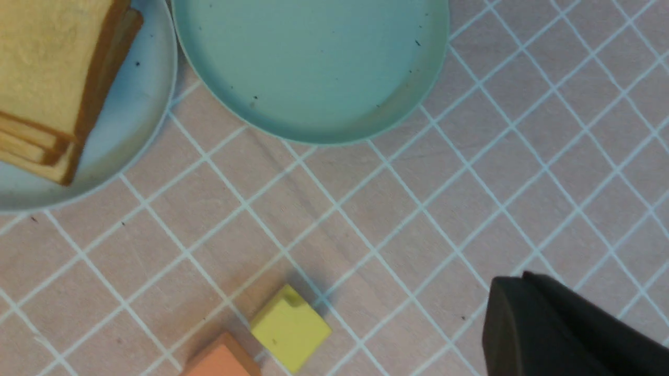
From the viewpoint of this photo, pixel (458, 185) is 0.348 m away.
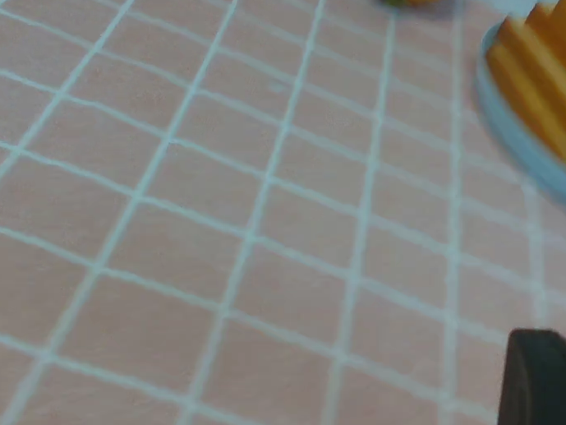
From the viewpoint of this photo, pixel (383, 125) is 0.405 m away.
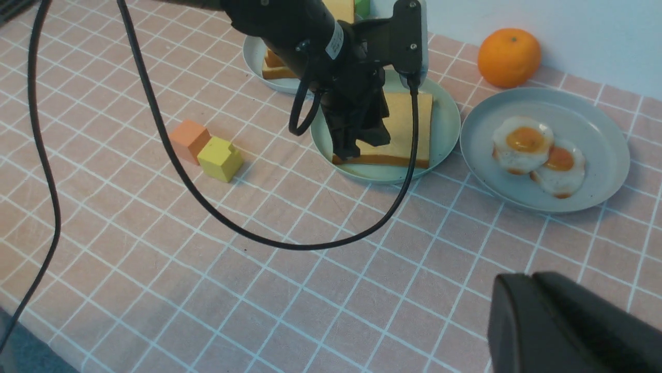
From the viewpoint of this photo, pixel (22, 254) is 0.534 m away.
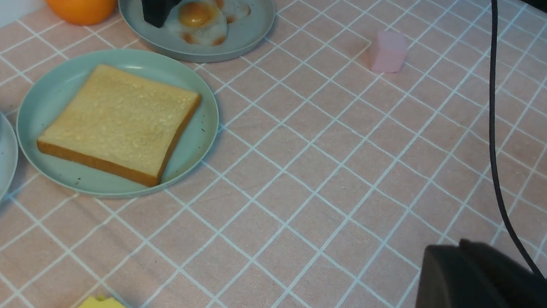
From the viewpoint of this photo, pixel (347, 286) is 0.434 m away.
